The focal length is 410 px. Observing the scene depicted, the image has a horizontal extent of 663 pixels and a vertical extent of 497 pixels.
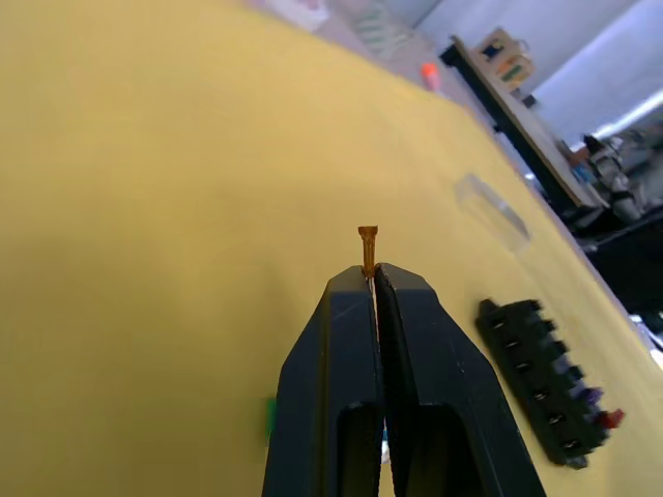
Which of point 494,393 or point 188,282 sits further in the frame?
point 188,282

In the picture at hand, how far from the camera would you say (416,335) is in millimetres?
69

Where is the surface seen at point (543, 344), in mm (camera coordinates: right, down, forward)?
(129, 61, 237)

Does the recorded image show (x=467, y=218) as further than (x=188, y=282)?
Yes

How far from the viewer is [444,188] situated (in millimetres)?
347

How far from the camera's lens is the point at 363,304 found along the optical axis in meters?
0.072

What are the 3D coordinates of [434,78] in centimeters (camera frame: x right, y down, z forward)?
(15.8, -23.2, 58.4)

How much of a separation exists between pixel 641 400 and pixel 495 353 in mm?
291

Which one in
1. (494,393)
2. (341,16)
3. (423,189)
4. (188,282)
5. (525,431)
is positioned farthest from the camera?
(341,16)

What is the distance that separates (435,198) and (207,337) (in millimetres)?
240

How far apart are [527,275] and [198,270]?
1.072 ft

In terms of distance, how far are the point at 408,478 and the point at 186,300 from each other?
0.284ft

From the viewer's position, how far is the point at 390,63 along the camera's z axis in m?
0.481

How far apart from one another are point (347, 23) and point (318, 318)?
0.442m

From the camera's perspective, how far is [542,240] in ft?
1.587

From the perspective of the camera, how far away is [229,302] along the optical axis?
0.452 feet

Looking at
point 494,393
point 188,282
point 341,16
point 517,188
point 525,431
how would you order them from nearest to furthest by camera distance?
1. point 494,393
2. point 188,282
3. point 525,431
4. point 341,16
5. point 517,188

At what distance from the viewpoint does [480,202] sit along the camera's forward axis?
385 millimetres

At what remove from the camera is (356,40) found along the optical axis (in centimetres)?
43.6

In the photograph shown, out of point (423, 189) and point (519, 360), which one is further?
point (423, 189)

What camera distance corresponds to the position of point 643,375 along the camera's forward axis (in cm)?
47.2

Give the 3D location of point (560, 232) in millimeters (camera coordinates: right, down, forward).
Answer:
(384, -13, 654)

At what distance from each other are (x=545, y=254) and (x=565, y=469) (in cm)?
27.5
